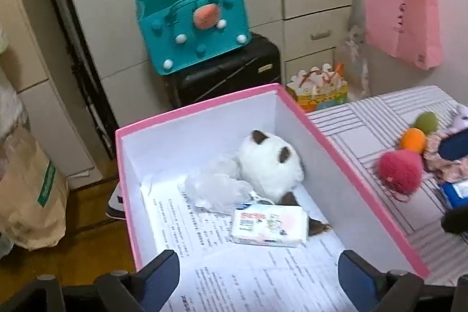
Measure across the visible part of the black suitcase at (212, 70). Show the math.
True size ≈ 35.3 cm
Opposite edges: (164, 82), (280, 54)
Size in pixels = sqrt((280 - 164)^2 + (82 - 54)^2) = 119 px
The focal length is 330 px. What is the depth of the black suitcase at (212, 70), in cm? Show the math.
Distance from the camera = focal length * true size / size in pixels = 330 * 35.3 / 119 = 97.9 cm
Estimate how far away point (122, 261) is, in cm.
107.3
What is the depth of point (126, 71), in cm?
96.8
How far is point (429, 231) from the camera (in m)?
0.357
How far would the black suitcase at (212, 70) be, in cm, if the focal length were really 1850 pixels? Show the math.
Distance from the camera = focal length * true size / size in pixels = 1850 * 35.3 / 119 = 548.8 cm
